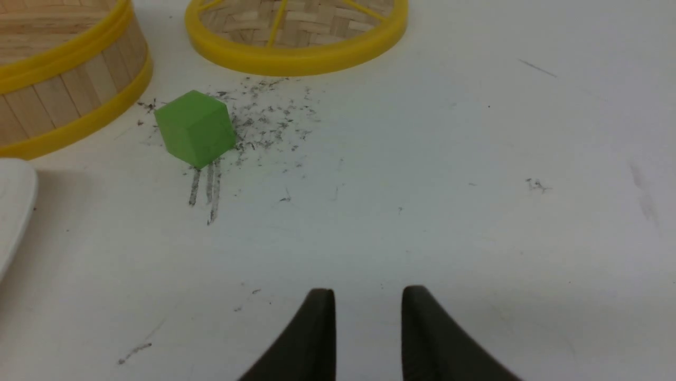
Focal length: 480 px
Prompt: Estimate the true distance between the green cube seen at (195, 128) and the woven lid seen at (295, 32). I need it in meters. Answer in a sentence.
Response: Between the green cube seen at (195, 128) and the woven lid seen at (295, 32), the distance is 0.163 m.

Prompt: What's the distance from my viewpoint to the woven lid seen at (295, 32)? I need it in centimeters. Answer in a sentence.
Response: From the viewpoint of this photo, the woven lid seen at (295, 32) is 43.0 cm away.

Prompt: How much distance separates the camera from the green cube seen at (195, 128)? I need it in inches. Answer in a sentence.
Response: Seen from the camera, the green cube seen at (195, 128) lies at a depth of 12.4 in.

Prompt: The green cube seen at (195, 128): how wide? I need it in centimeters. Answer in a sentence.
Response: The width across the green cube seen at (195, 128) works out to 5.1 cm.

